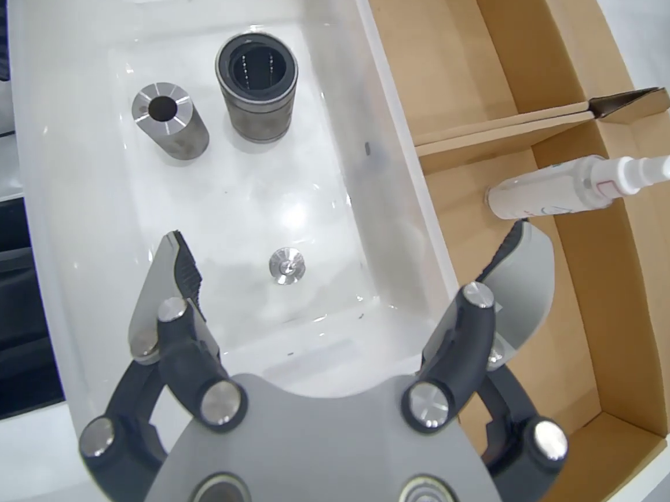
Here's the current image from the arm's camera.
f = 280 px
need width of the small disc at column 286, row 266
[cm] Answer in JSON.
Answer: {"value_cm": 3.0}
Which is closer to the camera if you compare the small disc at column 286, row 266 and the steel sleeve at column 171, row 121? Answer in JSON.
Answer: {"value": "steel sleeve"}
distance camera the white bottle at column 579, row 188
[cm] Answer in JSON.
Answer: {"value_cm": 18.8}
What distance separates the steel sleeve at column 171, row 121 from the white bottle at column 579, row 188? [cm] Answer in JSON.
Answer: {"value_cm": 28.6}
